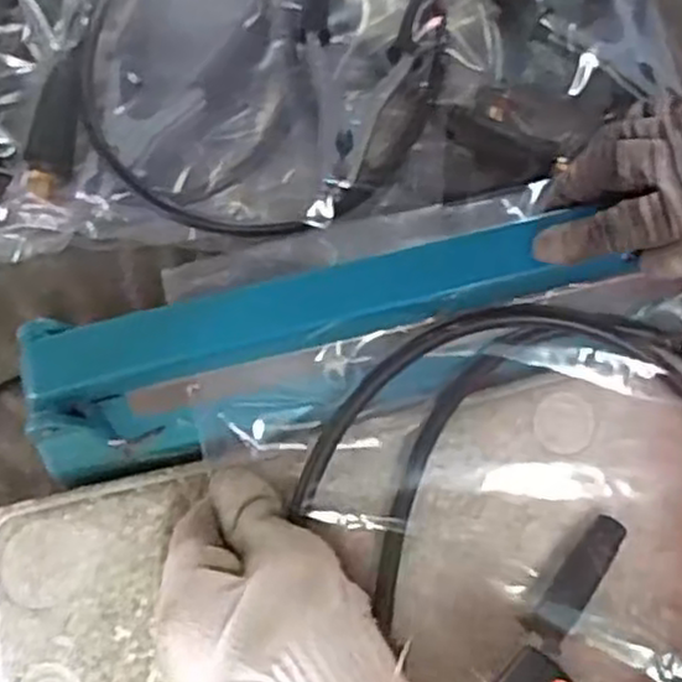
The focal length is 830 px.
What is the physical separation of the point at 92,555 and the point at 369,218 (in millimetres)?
226

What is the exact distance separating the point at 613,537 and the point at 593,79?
278 mm

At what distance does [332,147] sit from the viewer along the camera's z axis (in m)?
0.479

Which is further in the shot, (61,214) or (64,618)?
(61,214)

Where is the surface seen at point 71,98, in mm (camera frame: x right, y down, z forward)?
(-149, -136, 476)

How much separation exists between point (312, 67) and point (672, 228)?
245 millimetres

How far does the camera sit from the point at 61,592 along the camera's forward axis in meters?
0.397

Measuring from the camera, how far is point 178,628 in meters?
0.320

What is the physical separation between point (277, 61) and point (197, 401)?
21.2 centimetres

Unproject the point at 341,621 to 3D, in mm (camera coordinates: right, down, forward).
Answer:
(1, 102, 311)

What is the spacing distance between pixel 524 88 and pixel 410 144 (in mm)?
79

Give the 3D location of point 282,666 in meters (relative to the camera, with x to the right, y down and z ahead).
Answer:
(-0.020, 0.115, 0.304)

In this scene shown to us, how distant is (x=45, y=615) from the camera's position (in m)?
0.395

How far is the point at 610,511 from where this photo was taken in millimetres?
380

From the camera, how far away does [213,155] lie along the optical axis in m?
0.483

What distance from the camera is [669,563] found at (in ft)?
1.214

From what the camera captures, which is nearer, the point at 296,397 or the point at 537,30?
the point at 296,397

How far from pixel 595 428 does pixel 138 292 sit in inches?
10.83

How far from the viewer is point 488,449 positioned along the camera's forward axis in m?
0.394

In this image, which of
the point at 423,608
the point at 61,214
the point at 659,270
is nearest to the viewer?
the point at 659,270

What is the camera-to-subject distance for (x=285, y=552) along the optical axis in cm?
33.5

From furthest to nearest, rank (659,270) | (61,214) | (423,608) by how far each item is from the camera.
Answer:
1. (61,214)
2. (423,608)
3. (659,270)

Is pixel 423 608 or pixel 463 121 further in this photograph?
pixel 463 121
